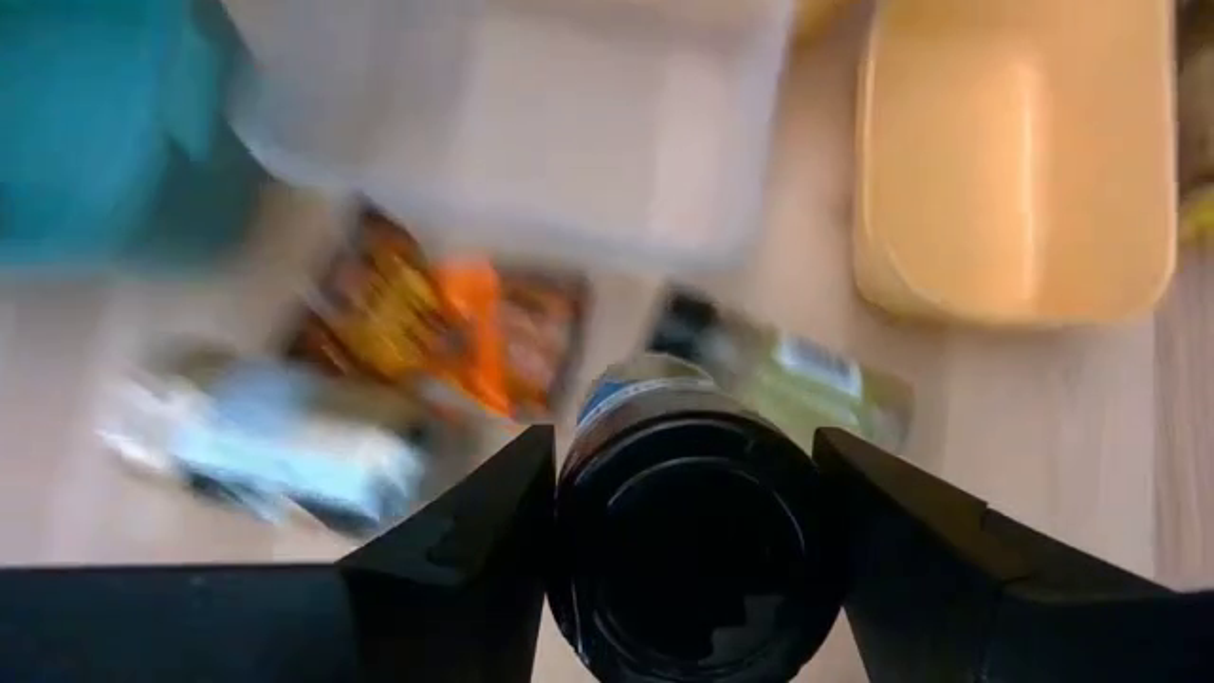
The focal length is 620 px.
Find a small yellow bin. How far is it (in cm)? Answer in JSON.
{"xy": [1017, 133], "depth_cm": 28.5}
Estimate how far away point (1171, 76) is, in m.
0.23
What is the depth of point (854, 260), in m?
0.27
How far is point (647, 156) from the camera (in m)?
0.28
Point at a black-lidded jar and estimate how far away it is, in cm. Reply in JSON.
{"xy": [697, 577], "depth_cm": 8.3}
